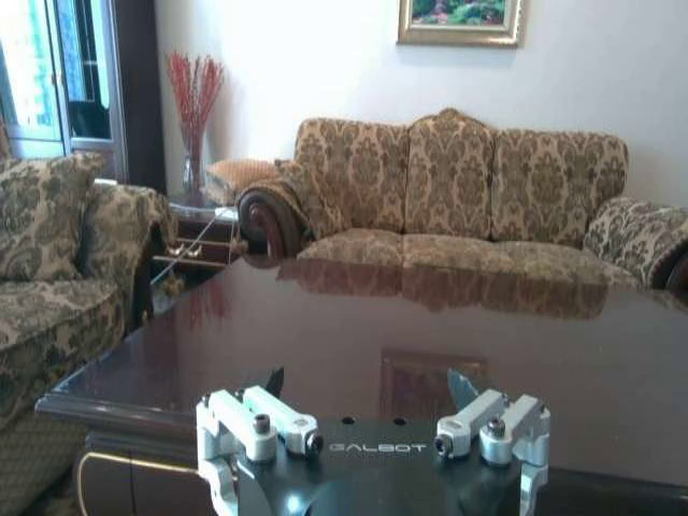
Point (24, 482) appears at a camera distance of 0.97 m.
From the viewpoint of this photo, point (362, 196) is 2.29 m away.
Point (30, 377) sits 0.93 m from the camera.
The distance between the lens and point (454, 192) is 2.23 m.
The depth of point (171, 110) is 2.76 m.
